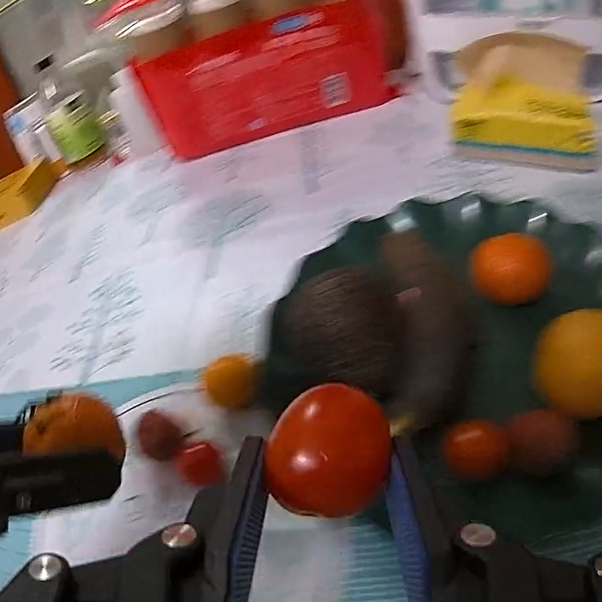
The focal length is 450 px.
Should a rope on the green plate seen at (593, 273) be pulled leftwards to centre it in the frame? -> Yes
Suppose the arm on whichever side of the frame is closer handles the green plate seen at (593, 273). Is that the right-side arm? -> Yes
